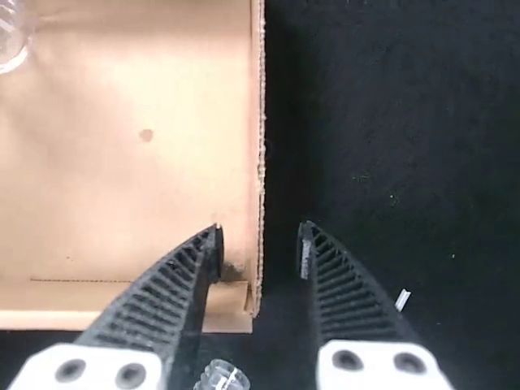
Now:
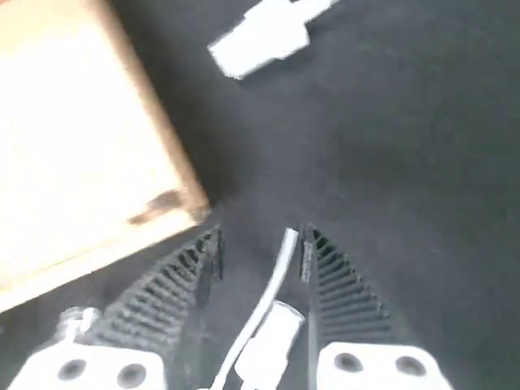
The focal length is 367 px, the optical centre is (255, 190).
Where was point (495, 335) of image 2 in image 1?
out of view
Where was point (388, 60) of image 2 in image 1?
out of view
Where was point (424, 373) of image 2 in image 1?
on the gripper
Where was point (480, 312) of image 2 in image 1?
out of view
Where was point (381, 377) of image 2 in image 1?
on the gripper
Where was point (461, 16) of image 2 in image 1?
out of view
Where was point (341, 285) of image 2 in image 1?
on the gripper
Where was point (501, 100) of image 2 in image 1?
out of view
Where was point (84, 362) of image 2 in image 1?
on the gripper
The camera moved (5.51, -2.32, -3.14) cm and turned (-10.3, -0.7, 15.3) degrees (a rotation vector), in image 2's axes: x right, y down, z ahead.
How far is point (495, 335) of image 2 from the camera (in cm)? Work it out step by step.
Match in image 1: out of view, so can't triangulate
Estimated depth ≈ 20.5 cm
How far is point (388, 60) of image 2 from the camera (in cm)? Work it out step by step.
Match in image 1: out of view, so can't triangulate
Estimated depth ≈ 20.0 cm
